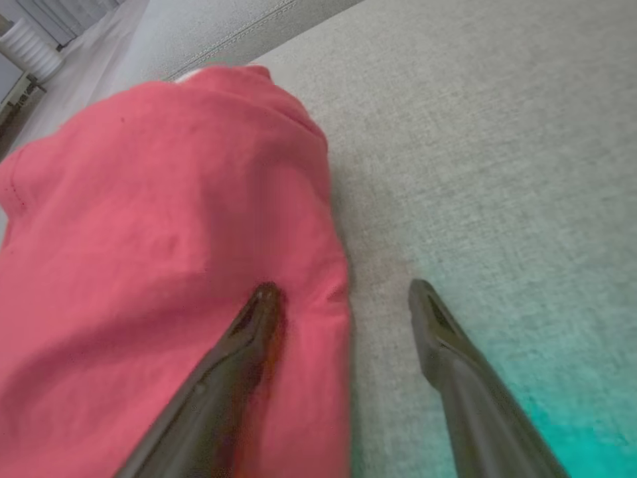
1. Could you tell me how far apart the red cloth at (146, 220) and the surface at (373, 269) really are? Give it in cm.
7 cm
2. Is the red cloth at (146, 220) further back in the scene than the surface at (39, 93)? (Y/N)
N
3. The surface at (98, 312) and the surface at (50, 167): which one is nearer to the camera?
The surface at (98, 312)
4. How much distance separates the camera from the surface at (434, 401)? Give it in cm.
8 cm
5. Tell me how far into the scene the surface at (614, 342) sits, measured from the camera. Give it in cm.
7 cm
